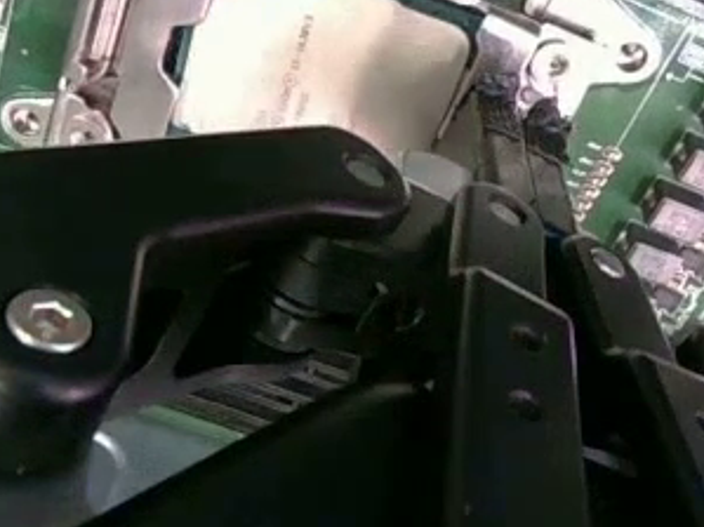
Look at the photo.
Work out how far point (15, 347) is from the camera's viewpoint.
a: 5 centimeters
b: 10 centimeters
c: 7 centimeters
c
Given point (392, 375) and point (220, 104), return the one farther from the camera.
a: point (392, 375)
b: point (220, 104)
b
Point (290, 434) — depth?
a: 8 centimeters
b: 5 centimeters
a
